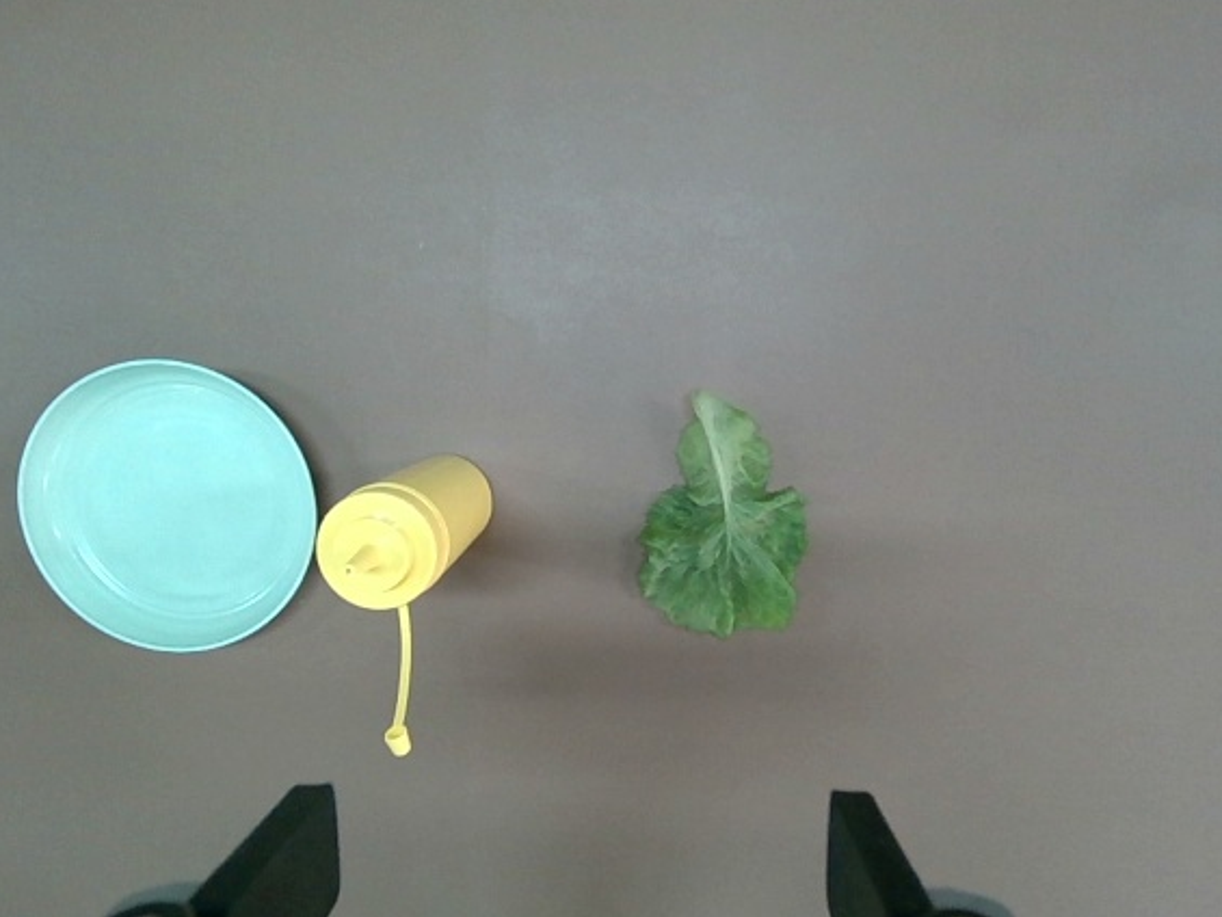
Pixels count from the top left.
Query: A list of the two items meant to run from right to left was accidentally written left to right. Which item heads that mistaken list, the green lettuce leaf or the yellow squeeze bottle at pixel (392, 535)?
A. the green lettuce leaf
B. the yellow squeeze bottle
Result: B. the yellow squeeze bottle
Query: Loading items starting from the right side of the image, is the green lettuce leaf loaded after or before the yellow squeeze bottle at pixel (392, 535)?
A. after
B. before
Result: B. before
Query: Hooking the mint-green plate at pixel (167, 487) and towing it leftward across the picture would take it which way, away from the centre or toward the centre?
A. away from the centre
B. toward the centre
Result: A. away from the centre
